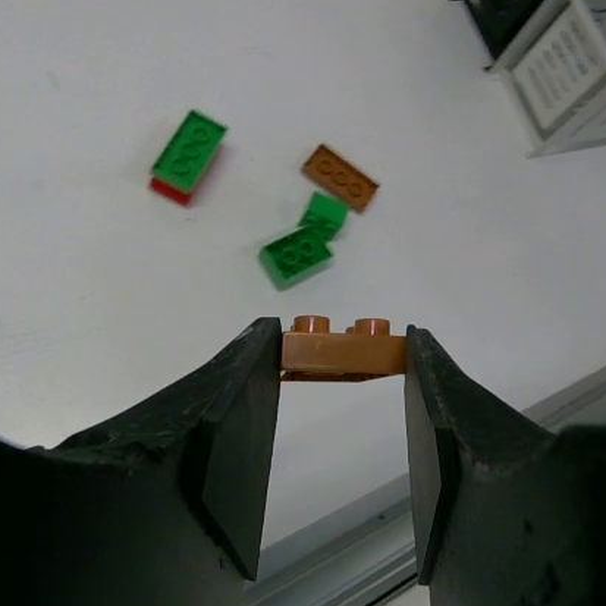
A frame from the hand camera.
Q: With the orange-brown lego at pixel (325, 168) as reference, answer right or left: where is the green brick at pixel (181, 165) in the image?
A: left
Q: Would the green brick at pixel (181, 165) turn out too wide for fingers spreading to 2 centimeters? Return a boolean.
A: true
